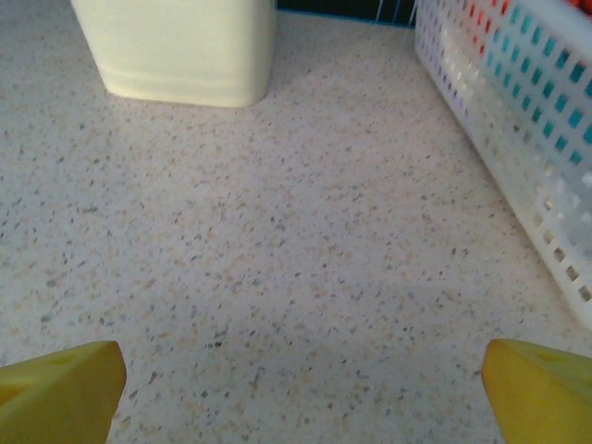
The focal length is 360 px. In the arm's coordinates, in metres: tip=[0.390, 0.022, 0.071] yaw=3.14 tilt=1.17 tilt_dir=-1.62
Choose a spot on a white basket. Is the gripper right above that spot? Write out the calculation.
White basket: pixel (518, 157)
Where the gripper would land: (286, 416)
Gap right in the image ≈ 0.120 m
Gap up in the image ≈ 0.117 m
Image right, in the arm's axes = (cos(yaw), sin(yaw)) = (cos(3.14), sin(3.14)) = (-1.000, 0.002)
Image up, in the arm's axes = (-sin(yaw), cos(yaw)) = (-0.002, -1.000)
Move = gap right · image right + gap up · image up = 0.120 · (-1.000, 0.002) + 0.117 · (-0.002, -1.000) = (-0.120, -0.117) m
Target = tip + move = (0.390, 0.022) + (-0.120, -0.117) = (0.270, -0.095) m
Length of the move = √((-0.120)² + (-0.117)²) = 0.168 m
Lined up (within 0.02 m)? 0.168 ≥ 0.02, so no
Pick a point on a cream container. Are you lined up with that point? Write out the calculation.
Cream container: pixel (179, 46)
Where the gripper would land: (286, 416)
Gap right in the image ≈ -0.072 m
Gap up in the image ≈ 0.194 m
Image right, in the arm's axes = (cos(yaw), sin(yaw)) = (cos(3.14), sin(3.14)) = (-1.000, 0.002)
Image up, in the arm's axes = (-sin(yaw), cos(yaw)) = (-0.002, -1.000)
Move = gap right · image right + gap up · image up = -0.072 · (-1.000, 0.002) + 0.194 · (-0.002, -1.000) = (0.072, -0.194) m
Target = tip + move = (0.390, 0.022) + (0.072, -0.194) = (0.462, -0.172) m
Length of the move = √(0.072² + (-0.194)²) = 0.207 m
Lined up (within 0.02 m)? 0.207 ≥ 0.02, so no
